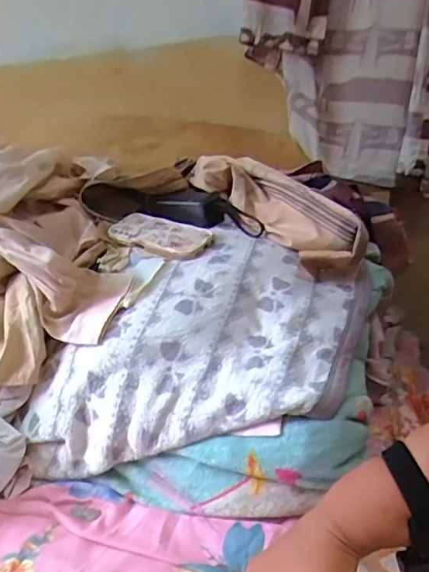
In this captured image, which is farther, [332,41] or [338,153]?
[332,41]

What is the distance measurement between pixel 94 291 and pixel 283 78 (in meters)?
0.744

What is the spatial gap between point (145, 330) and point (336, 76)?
937 millimetres

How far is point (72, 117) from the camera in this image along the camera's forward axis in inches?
52.09

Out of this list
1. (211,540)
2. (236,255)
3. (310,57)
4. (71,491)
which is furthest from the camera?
(310,57)

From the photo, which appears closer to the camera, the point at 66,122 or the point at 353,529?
the point at 353,529

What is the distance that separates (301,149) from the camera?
3.967 feet

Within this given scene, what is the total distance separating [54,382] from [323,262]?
16.46 inches

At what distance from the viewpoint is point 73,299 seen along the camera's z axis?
74.1 cm

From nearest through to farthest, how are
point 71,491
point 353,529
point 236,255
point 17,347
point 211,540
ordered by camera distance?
point 353,529 < point 211,540 < point 71,491 < point 17,347 < point 236,255

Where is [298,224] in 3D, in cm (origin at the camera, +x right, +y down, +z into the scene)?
(12.9, -9.5, 82.3)

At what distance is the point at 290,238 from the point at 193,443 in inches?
14.06

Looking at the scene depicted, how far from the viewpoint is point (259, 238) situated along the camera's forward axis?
86.1 centimetres

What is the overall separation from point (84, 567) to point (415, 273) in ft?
2.582

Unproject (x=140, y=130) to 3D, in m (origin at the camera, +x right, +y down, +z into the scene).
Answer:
(-0.180, -0.378, 1.313)

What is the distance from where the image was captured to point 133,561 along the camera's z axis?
1.774ft

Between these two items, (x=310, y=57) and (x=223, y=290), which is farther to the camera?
(x=310, y=57)

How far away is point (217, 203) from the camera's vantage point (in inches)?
35.33

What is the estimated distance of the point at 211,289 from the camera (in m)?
0.732

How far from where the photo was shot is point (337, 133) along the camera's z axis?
121.7 centimetres

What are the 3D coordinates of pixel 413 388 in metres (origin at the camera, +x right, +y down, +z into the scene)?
(0.366, 0.190, 0.974)

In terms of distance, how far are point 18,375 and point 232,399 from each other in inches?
11.80

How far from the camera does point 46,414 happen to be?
68.7cm
